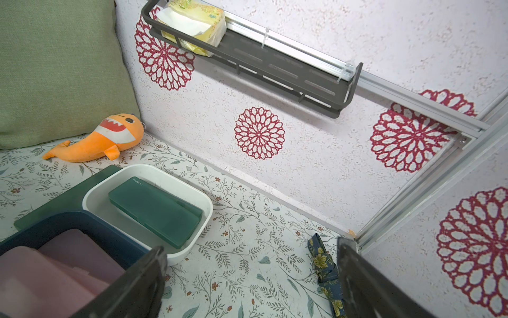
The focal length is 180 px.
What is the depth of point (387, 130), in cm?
46.5
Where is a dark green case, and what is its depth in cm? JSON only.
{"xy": [161, 211], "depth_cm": 40.4}
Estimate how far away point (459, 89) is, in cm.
38.0
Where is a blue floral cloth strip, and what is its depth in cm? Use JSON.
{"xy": [327, 270], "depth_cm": 42.7}
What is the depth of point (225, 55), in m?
0.368
